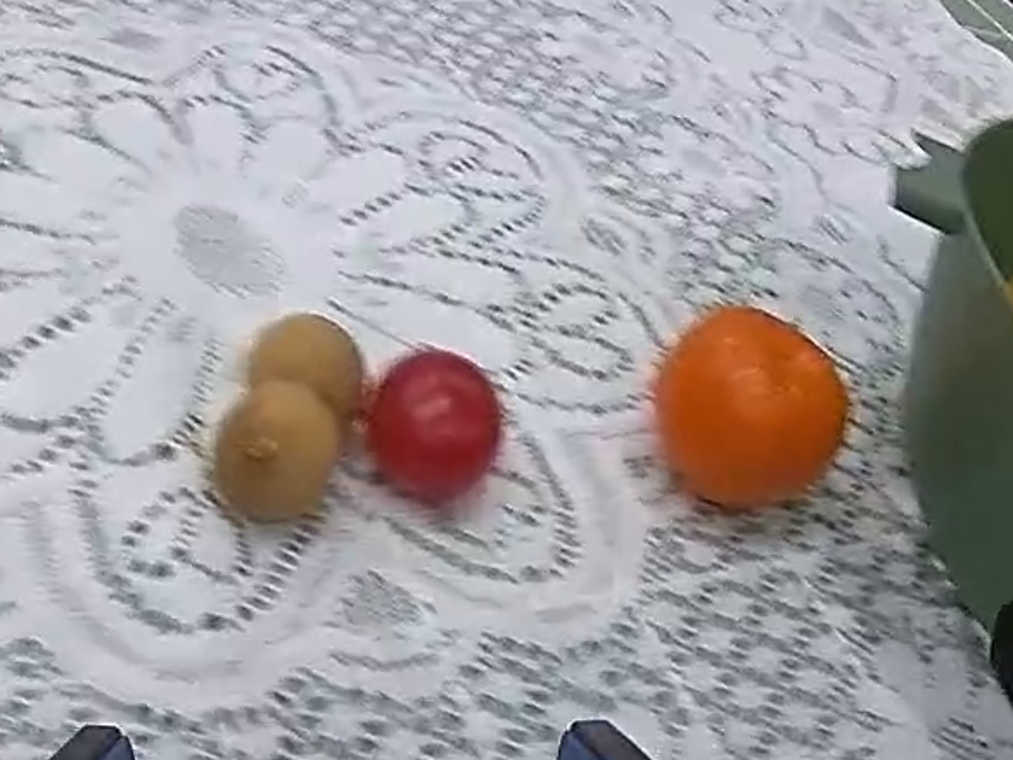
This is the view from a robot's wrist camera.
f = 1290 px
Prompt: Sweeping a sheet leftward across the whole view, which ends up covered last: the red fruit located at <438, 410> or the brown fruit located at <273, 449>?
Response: the brown fruit

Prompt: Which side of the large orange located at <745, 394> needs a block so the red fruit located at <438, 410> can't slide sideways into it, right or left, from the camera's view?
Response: left

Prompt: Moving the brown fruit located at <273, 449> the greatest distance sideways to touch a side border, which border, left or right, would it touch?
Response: right

